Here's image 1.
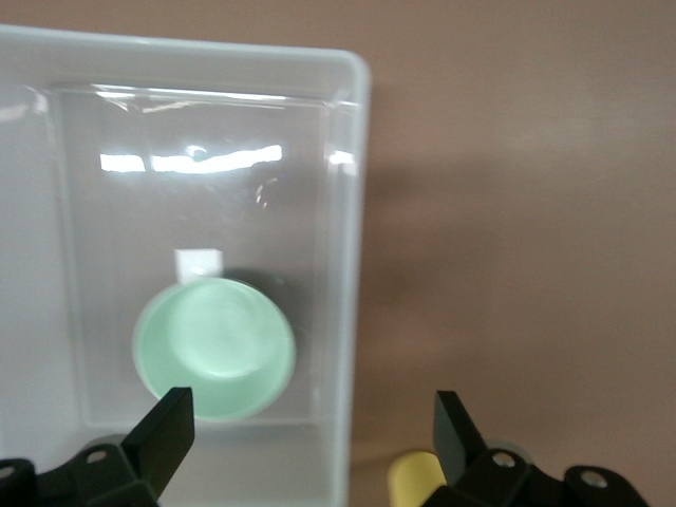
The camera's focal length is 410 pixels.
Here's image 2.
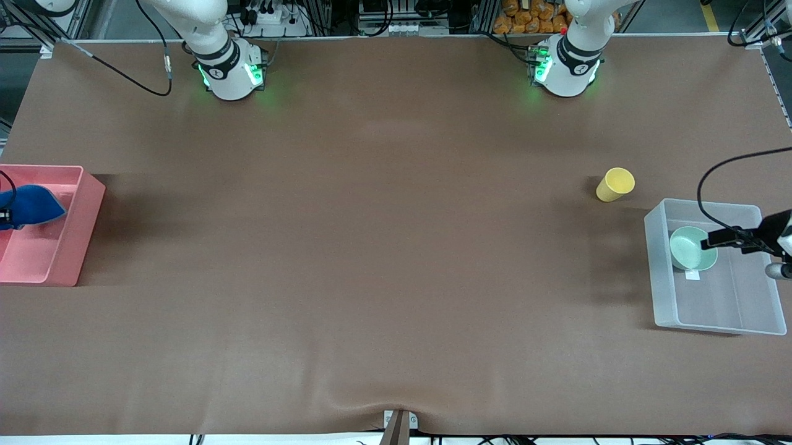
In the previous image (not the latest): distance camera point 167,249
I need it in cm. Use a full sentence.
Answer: Point 167,249 has a depth from the camera of 34.8cm.
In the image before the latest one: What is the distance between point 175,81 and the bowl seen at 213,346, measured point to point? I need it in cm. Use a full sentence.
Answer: Measured in 3D, the distance from point 175,81 to the bowl seen at 213,346 is 22.0cm.
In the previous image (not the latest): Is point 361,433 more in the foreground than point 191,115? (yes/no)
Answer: no
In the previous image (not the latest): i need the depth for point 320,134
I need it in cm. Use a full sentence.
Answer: Looking through the camera, point 320,134 is about 34.2cm away.
